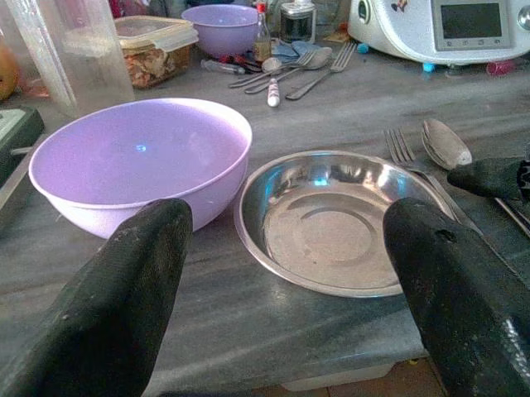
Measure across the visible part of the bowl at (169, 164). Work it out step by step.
Actual span ≈ 12.6 cm
Endpoints: (30, 176), (247, 158)
Span in pixels = √((247 - 30)² + (176 - 158)²) = 218 px
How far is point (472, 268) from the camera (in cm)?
6.4
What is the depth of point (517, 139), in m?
0.338
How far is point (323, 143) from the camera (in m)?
0.337
